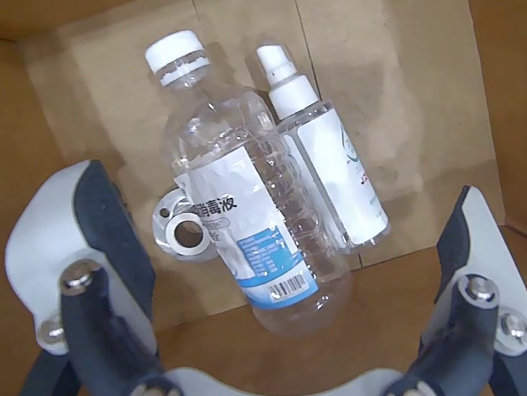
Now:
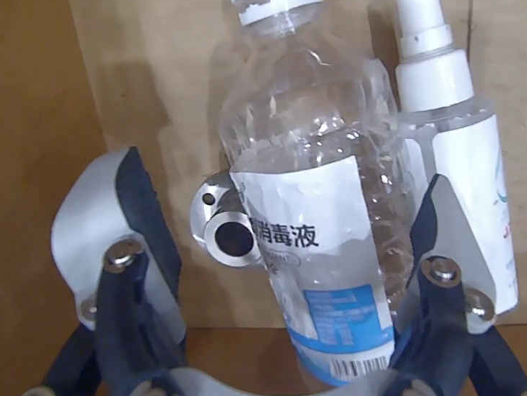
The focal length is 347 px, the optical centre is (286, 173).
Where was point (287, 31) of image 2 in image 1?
[192, 84]
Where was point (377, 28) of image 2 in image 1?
[254, 72]
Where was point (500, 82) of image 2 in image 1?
[340, 89]
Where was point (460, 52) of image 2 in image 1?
[303, 76]
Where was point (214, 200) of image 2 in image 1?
[169, 212]
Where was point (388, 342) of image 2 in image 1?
[299, 263]
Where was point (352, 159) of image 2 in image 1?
[243, 148]
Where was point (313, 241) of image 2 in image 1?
[233, 204]
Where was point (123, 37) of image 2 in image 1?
[80, 110]
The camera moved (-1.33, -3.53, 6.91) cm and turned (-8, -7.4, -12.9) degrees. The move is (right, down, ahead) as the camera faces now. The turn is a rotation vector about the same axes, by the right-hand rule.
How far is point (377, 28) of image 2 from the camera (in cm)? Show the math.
Match in image 1: (254, 72)
Lens distortion: small
Without the rotation = (254, 72) rotated by (8, 7.4, 12.9) degrees = (328, 17)
Disparity in x = 328 - 377 = -49 px
Pixels from centre = 328 - 286 = 42 px
Depth = (focal length · move right - pixels from centre · move ahead) / disparity = (347 · (-1.33) - 42 · 6.91) / (-49) = (-461.51 - 290.22) / (-49) = -751.73 / (-49) = 15.3 cm
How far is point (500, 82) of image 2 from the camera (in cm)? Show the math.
Match in image 1: (340, 89)
Lens distortion: small
Without the rotation = (340, 89) rotated by (8, 7.4, 12.9) degrees = (415, 53)
Disparity in x = 415 - 500 = -85 px
Pixels from centre = 415 - 286 = 129 px
Depth = (focal length · move right - pixels from centre · move ahead) / disparity = (347 · (-1.33) - 129 · 6.91) / (-85) = (-461.51 - 891.39) / (-85) = -1352.9 / (-85) = 15.9 cm
